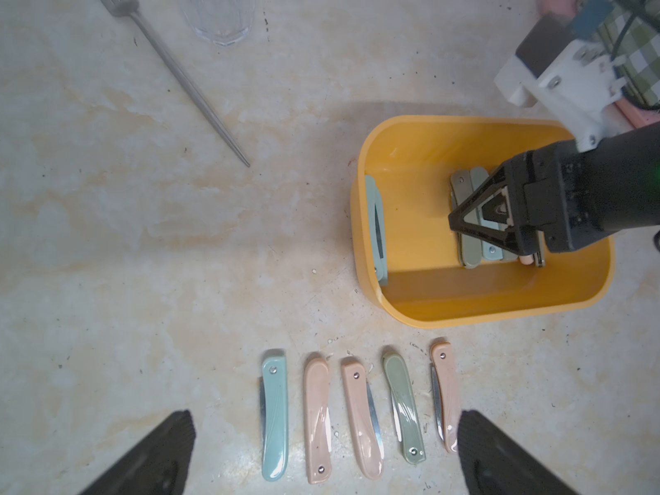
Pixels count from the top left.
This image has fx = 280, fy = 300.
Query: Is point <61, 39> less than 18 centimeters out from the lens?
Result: Nope.
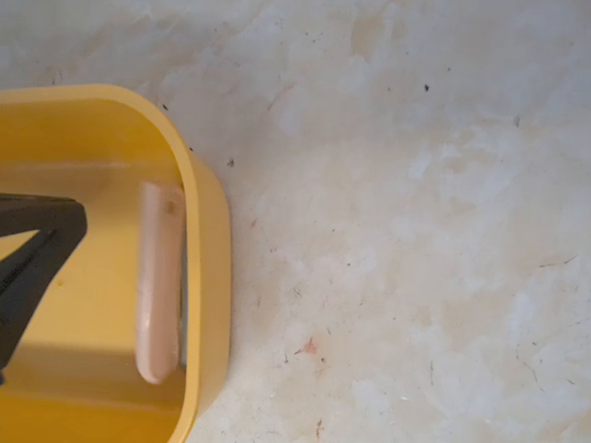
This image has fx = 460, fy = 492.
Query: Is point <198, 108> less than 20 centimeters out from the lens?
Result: Nope.
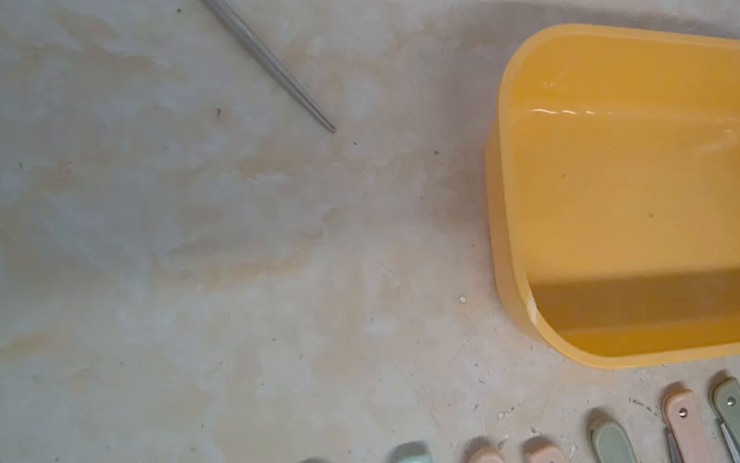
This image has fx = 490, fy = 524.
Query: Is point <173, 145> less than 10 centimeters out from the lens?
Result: Nope.
